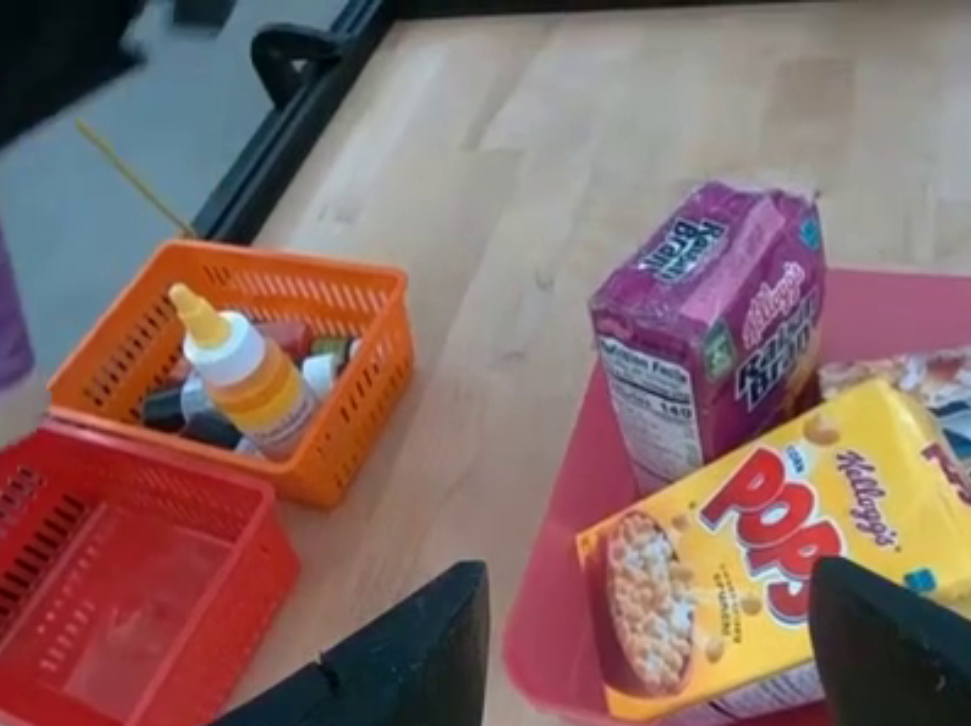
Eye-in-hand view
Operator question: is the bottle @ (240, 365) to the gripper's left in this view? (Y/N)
Y
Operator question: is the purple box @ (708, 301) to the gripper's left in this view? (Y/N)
N
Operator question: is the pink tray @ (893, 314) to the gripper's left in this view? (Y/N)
N
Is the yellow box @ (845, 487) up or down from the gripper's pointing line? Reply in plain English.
In the gripper frame, the vertical direction toward the yellow box @ (845, 487) is down.
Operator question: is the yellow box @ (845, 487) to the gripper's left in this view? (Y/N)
N
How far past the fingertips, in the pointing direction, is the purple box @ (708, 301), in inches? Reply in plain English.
Moving straight along its axis, the tool tip reaches the level of the purple box @ (708, 301) after 5.4 inches.
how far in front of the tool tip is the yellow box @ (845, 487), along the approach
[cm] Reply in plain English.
The gripper's remaining advance to be level with the yellow box @ (845, 487) is 12.1 centimetres.
